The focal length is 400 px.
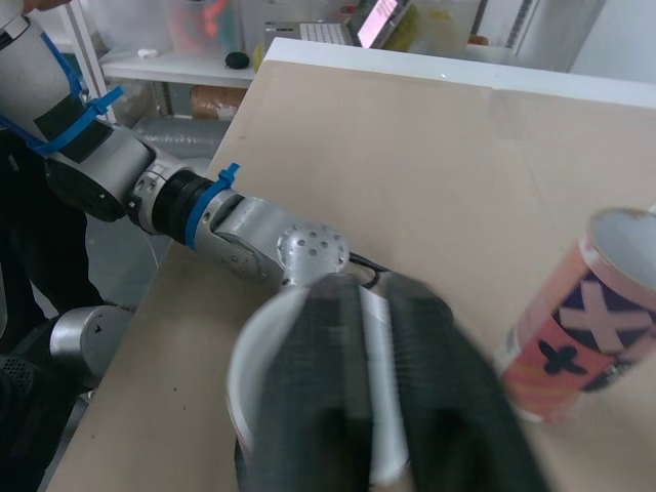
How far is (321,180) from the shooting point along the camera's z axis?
0.466 metres

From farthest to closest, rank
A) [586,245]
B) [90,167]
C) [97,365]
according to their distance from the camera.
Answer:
[97,365], [90,167], [586,245]

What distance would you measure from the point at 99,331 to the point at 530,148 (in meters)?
0.587

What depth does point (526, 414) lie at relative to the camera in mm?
276

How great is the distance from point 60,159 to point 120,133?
0.048 meters

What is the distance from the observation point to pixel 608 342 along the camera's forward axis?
0.677 feet

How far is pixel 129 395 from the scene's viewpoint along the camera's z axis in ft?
0.932

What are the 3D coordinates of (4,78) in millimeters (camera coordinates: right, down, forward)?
(-205, -105, 249)

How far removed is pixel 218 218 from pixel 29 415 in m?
0.255

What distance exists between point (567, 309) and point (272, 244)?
0.617 feet

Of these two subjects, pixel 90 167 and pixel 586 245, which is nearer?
pixel 586 245

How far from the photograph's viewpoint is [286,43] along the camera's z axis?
0.740 meters

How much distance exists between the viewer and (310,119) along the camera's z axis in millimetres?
559

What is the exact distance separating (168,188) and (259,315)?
0.703ft

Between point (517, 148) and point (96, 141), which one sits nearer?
point (96, 141)

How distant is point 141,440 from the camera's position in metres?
0.263

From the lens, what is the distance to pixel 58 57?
278mm

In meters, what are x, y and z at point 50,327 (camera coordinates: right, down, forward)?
(-0.302, 0.089, 0.427)

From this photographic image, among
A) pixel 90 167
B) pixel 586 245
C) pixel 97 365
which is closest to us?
pixel 586 245

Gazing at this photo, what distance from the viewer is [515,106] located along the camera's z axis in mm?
644

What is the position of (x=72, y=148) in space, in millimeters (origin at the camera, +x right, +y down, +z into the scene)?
(-193, -73, 296)

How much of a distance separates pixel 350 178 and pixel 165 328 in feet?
0.852

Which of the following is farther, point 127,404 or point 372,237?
point 372,237
